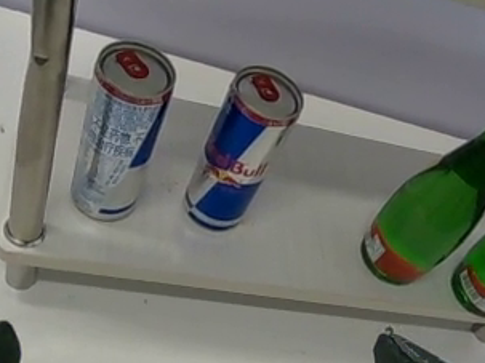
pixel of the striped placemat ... Striped placemat not visible
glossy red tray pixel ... No glossy red tray visible
cans pixel ... column 119, row 130
